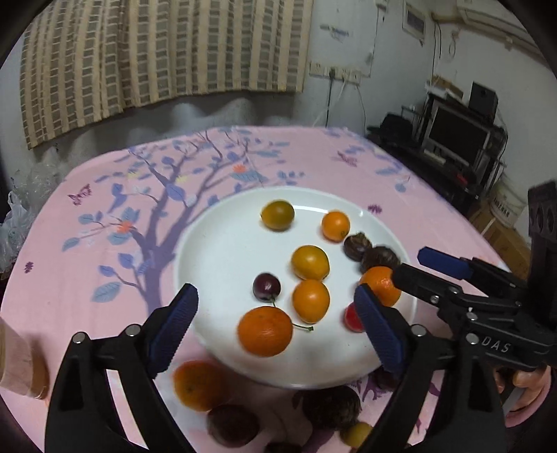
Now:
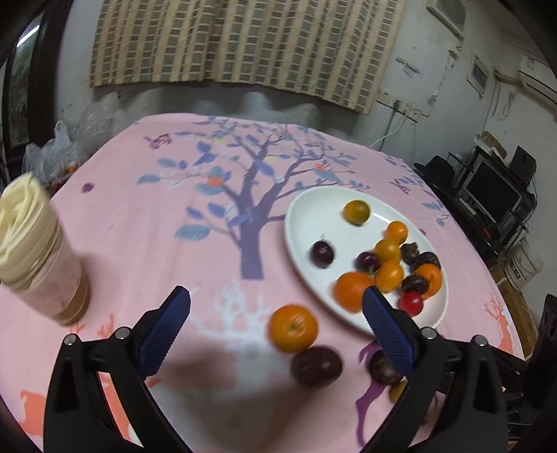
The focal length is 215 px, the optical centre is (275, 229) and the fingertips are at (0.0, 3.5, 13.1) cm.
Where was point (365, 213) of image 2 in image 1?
[286, 215]
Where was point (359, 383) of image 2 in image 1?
[297, 432]
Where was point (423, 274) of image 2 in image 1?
[371, 284]
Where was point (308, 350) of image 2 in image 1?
[216, 409]
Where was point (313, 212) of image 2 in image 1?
[222, 231]
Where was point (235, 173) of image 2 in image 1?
[144, 210]
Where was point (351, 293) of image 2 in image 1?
[257, 337]
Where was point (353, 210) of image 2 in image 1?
[271, 215]
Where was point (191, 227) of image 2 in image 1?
[103, 287]
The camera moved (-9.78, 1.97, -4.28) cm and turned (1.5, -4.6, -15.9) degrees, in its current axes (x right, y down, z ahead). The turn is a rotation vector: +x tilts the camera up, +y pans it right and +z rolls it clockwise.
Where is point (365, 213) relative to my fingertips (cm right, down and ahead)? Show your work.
Same point in image 1: (286, 215)
Lens distortion: too large to triangulate
Depth ≈ 30.1 cm
Right of the camera ≈ 13.5 cm
Down from the camera ≈ -2.3 cm
Offset = (right, down, depth) - fingertips = (13.5, -2.3, 30.1) - (0.0, 3.5, 13.1) = (13.5, -5.8, 17.0) cm
Between the fingers? no
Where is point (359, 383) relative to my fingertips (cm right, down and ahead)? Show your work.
Same point in image 1: (297, 432)
Lens distortion: too large to triangulate
Depth ≈ 15.1 cm
Right of the camera ≈ 7.8 cm
Down from the camera ≈ 14.4 cm
Offset = (right, down, depth) - fingertips = (7.8, 14.4, 15.1) - (0.0, 3.5, 13.1) = (7.8, 10.9, 2.0) cm
Between the fingers? no
